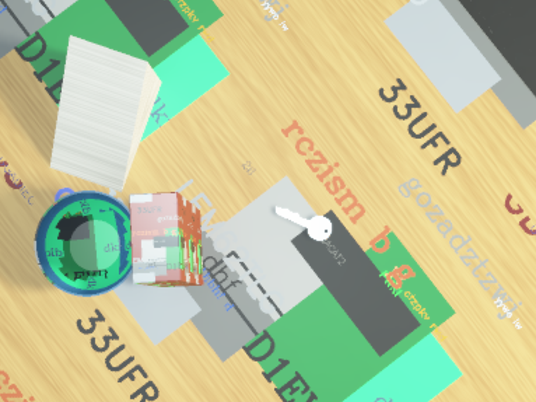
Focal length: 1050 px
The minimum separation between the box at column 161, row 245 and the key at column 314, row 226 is 69 mm.
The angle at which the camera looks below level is 84 deg.
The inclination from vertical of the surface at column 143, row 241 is 90 deg.
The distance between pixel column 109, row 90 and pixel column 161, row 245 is 183 mm.
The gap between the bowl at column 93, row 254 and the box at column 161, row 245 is 13 mm.
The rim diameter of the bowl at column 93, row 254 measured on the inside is 90 mm.
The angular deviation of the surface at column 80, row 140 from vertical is 53 deg.
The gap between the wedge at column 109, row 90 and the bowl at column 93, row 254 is 22 mm.
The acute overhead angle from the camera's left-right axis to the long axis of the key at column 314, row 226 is 34 deg.
